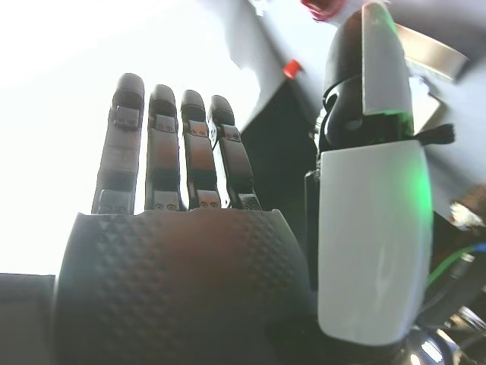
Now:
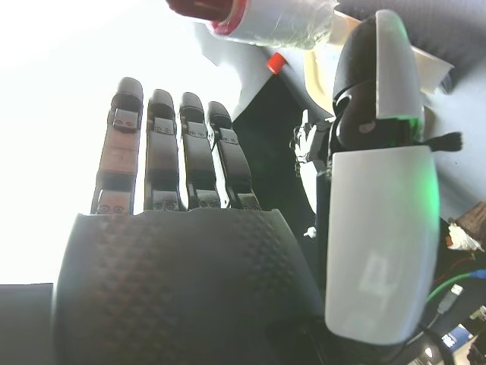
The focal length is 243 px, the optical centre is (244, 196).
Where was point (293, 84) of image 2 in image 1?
[304, 89]
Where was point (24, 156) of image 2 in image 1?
[58, 140]
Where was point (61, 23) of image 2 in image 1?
[109, 19]
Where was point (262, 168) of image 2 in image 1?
[270, 167]
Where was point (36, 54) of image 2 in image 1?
[82, 44]
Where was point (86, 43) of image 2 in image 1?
[129, 38]
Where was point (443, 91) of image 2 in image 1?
[454, 82]
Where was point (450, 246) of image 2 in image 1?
[454, 223]
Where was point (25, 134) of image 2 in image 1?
[61, 119]
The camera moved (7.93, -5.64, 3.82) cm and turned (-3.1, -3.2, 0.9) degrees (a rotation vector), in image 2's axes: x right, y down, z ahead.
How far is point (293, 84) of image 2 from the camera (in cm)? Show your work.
Same point in image 1: (304, 89)
Lens distortion: small
Corrected for the turn = (304, 89) rotated by (3.1, 3.2, -0.9) degrees = (319, 70)
Disparity in x = 319 − 293 = 26 px
Pixels from centre = 319 − 244 = 75 px
Depth = (focal length × move right − pixels from centre × move ahead) / disparity = (243 × 7.93 − 75 × 3.82) / 26 = (1926.99 − 286.5) / 26 = 1640.49 / 26 = 63.1 cm
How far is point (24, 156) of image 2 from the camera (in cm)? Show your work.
Same point in image 1: (58, 140)
Lens distortion: too large to triangulate
Estimated depth ≈ 46.2 cm
